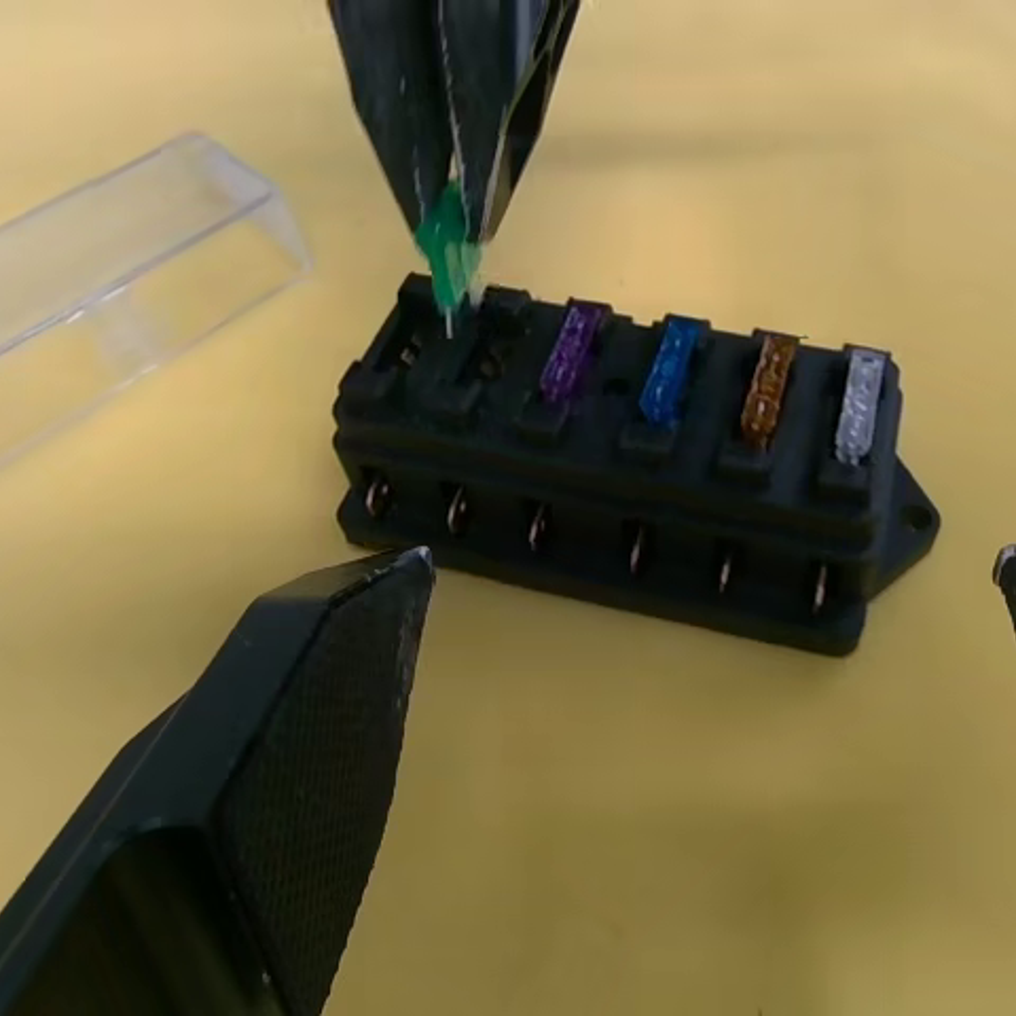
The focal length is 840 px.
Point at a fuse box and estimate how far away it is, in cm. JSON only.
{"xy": [629, 470], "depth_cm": 14.0}
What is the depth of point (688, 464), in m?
0.140
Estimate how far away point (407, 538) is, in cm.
15.9
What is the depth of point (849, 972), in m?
0.112
